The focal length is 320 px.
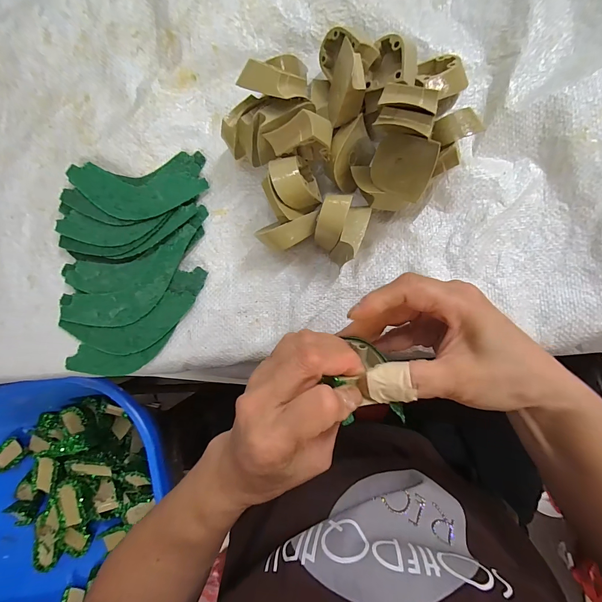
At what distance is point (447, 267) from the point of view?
0.279m

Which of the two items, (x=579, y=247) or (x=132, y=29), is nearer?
(x=579, y=247)

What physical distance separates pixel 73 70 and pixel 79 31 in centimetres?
4.1

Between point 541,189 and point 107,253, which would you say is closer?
point 541,189

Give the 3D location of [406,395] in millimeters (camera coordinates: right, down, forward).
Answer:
(58, 52, 178)

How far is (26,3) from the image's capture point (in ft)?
1.120

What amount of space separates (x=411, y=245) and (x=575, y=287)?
0.440ft

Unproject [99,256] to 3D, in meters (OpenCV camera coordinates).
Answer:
(-0.194, -0.043, 0.310)

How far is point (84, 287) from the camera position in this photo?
310 mm

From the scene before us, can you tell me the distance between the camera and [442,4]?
302mm

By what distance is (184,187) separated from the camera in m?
0.306

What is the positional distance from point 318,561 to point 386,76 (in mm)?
366

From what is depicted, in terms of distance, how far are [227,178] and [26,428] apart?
1.954 feet

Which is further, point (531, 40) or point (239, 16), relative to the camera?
point (239, 16)

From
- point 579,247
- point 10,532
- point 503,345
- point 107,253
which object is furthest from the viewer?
point 10,532

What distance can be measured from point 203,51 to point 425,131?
0.780 ft

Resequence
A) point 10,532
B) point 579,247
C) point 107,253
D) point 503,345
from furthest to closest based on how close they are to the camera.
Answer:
point 10,532
point 107,253
point 579,247
point 503,345

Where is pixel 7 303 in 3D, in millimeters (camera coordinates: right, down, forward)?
(-295, 2, 324)

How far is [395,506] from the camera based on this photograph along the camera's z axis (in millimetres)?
241

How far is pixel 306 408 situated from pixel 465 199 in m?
0.236

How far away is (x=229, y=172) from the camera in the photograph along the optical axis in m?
0.309

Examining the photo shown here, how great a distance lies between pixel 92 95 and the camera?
33.5 centimetres

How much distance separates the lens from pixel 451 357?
0.182 meters
